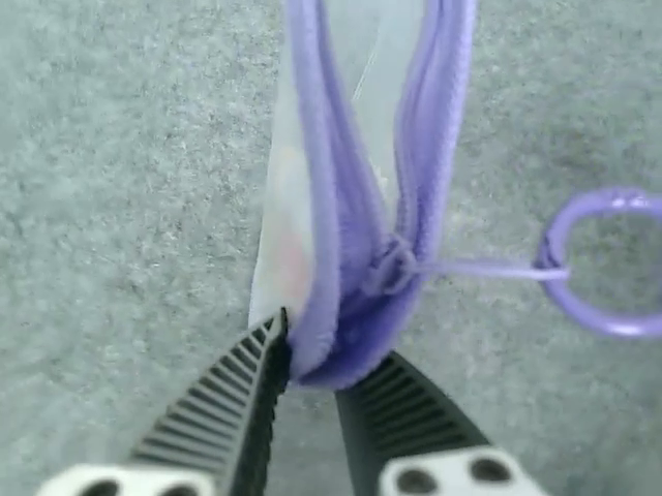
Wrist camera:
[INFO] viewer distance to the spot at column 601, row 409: 31.0 centimeters
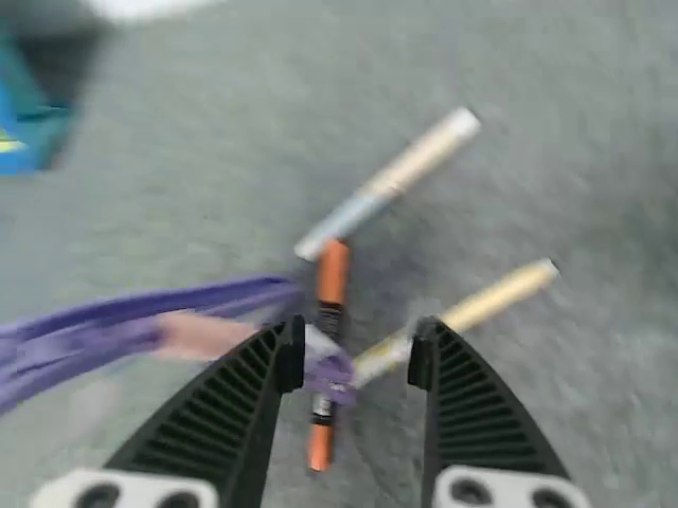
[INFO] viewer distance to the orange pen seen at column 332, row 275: 31.4 centimeters
